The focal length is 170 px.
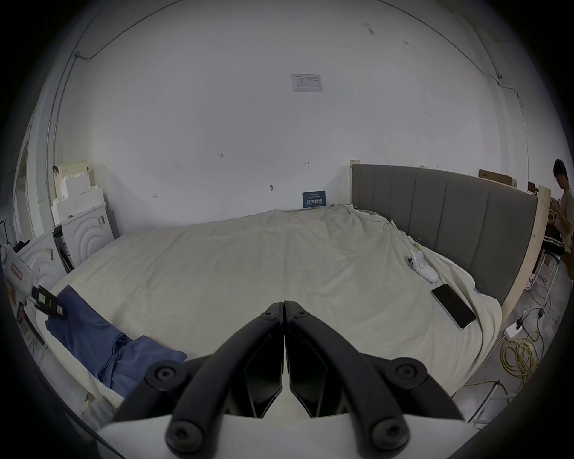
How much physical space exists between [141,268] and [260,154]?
3.296ft

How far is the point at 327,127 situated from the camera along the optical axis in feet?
3.543

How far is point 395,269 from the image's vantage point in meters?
0.446

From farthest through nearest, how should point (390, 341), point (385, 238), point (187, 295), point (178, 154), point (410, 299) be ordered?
point (178, 154), point (385, 238), point (187, 295), point (410, 299), point (390, 341)

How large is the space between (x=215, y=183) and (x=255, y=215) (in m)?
0.386

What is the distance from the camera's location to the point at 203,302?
1.333 ft

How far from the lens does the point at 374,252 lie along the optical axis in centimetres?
54.5

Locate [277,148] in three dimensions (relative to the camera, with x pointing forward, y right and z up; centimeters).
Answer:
(111.3, -7.1, 57.3)

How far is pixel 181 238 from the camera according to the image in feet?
2.845

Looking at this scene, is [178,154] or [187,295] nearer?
[187,295]

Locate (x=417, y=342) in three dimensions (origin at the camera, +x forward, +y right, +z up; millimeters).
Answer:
(227, 265, -228)

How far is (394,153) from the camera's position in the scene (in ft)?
3.866

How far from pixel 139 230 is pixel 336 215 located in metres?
1.574

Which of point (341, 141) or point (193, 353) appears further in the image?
point (341, 141)

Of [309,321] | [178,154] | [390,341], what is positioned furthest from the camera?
[178,154]

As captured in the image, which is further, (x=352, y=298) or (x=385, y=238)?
(x=385, y=238)

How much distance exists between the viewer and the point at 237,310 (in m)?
0.384

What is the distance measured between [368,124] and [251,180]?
1023 millimetres

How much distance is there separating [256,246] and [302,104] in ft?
3.433

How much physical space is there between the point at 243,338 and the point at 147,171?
1585 mm

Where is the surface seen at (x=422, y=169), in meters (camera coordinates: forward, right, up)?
(0.479, 0.508, 0.227)

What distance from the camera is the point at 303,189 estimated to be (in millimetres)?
1231

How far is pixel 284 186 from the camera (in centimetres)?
121.1
